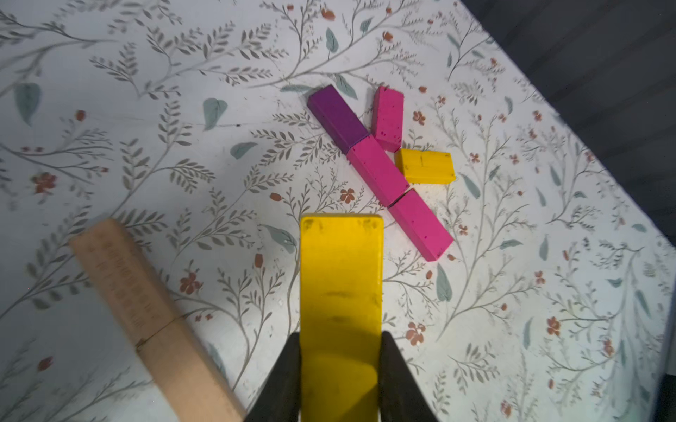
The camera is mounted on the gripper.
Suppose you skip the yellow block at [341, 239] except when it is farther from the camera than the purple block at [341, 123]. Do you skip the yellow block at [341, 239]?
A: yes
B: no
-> A: yes
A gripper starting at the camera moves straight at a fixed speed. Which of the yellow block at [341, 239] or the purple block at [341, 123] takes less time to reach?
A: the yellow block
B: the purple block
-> A: the yellow block
